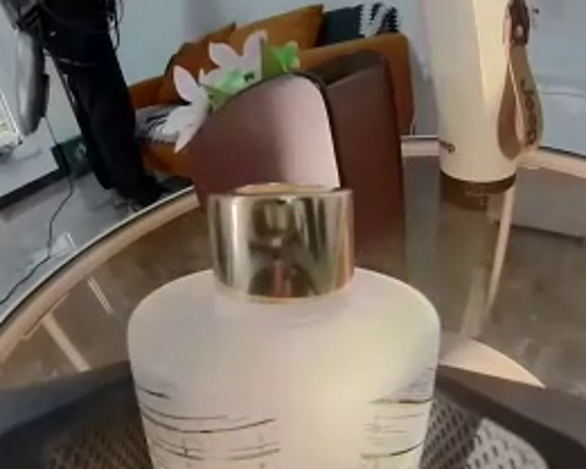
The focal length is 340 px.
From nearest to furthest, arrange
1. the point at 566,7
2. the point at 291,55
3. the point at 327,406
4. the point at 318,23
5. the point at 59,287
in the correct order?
the point at 327,406 < the point at 291,55 < the point at 59,287 < the point at 566,7 < the point at 318,23

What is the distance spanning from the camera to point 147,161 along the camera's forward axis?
1394 millimetres

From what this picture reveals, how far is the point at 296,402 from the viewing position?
58mm

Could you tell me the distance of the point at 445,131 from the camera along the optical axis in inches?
9.60

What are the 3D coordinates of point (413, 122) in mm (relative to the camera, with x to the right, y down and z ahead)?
(456, -418, 1197)

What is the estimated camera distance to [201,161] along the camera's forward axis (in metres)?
0.247

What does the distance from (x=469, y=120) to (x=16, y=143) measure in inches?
112.80

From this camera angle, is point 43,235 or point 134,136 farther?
point 43,235

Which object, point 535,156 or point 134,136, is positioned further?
point 134,136

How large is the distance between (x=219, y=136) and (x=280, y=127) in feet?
0.179

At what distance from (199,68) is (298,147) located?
155.1cm

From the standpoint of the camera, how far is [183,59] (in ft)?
5.336

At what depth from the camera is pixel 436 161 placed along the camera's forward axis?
36.7 centimetres

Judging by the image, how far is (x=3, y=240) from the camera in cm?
172.1

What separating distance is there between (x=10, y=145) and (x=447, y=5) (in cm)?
285.8

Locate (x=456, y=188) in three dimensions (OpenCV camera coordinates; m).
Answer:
(0.133, -0.036, 0.258)

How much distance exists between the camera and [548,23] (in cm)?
53.8

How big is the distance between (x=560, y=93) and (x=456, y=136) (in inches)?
25.35

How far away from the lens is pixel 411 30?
101.3 cm

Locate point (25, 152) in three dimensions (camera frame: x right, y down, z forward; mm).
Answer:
(-1980, -569, 2104)

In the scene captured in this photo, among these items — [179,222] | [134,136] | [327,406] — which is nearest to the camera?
[327,406]

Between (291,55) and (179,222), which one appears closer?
(291,55)

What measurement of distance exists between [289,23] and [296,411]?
1348mm
